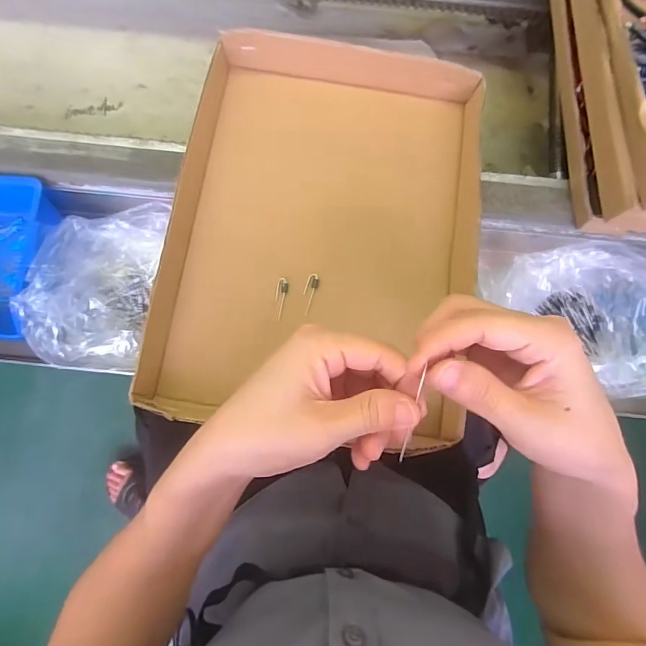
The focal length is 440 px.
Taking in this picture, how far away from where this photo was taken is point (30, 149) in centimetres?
36.8

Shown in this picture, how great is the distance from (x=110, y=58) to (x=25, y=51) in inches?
3.74

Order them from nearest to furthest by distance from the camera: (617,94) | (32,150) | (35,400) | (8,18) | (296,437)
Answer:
(296,437), (617,94), (32,150), (8,18), (35,400)

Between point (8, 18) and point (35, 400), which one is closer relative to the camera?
point (8, 18)

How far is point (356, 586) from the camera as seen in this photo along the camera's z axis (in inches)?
10.58

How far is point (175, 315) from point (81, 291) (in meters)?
0.110

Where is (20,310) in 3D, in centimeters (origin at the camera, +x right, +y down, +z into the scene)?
(-23.6, -1.1, 34.0)

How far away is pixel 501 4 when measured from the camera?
1.405 ft

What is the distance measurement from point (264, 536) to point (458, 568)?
182 mm

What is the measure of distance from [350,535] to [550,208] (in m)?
0.335

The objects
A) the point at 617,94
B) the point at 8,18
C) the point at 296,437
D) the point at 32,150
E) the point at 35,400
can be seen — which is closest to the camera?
the point at 296,437

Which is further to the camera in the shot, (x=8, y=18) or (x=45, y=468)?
(x=45, y=468)

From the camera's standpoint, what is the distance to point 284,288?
349 millimetres

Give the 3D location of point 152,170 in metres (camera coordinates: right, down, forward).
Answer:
(-0.151, -0.135, 0.377)

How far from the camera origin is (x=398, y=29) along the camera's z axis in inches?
20.02

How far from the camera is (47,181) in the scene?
36.9 centimetres

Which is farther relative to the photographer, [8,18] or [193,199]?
[8,18]

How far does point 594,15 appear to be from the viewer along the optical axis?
0.321 m

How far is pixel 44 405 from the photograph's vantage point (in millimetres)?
1081

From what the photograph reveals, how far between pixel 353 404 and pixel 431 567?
0.847ft

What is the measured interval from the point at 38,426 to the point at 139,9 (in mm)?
980

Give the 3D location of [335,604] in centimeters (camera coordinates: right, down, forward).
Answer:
(0.7, 15.4, 24.8)

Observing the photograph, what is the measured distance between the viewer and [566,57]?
362 mm
